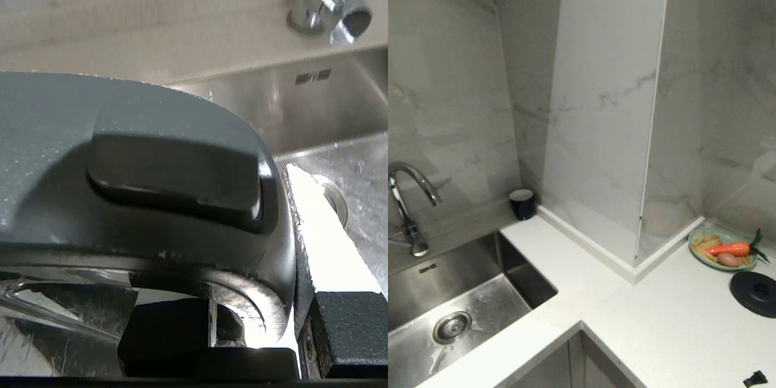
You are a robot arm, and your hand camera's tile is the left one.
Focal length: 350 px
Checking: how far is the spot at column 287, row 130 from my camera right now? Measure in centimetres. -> 54.0 centimetres
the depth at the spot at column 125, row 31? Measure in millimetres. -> 406 millimetres
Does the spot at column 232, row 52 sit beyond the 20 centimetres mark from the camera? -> yes
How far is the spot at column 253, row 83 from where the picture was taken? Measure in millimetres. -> 431 millimetres
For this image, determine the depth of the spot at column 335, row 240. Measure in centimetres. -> 8.5 centimetres
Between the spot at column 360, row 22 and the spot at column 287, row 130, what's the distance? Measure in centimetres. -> 18.5 centimetres
